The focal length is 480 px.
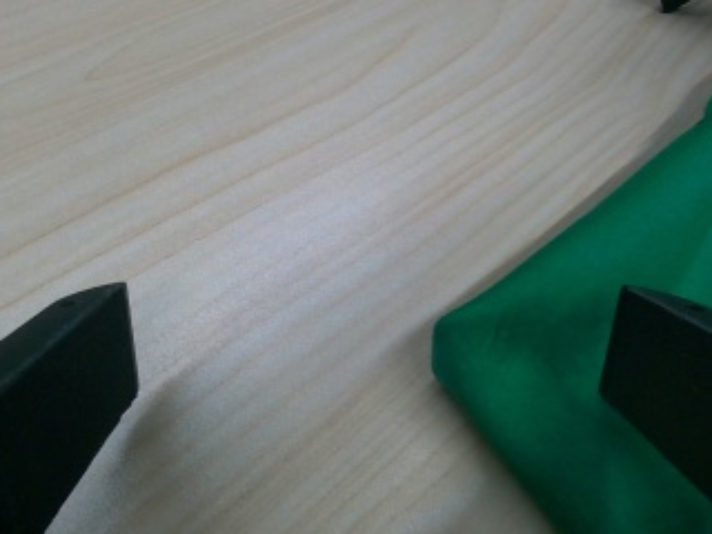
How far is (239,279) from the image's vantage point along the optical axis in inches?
4.63

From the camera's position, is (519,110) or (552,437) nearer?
(552,437)

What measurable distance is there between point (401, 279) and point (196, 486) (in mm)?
66

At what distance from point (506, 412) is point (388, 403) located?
27 mm

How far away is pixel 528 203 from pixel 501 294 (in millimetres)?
54

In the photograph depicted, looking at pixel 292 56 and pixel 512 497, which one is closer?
pixel 512 497

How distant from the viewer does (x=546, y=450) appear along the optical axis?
0.09 meters

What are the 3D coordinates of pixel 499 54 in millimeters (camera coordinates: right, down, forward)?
(53, -78, 181)

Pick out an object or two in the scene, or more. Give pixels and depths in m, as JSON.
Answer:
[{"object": "green cloth", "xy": [679, 277], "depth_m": 0.115}]

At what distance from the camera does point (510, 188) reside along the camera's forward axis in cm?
14.5

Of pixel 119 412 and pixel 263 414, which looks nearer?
pixel 119 412

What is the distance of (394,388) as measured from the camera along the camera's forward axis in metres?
0.11

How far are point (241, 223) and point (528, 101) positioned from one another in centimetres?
10.8

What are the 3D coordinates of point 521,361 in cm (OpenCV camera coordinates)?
(3.1, 1.8, 9.2)

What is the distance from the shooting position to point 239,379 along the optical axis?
0.10 metres

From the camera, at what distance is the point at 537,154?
0.505 ft

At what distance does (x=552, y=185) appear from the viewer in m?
0.15

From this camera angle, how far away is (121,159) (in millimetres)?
134
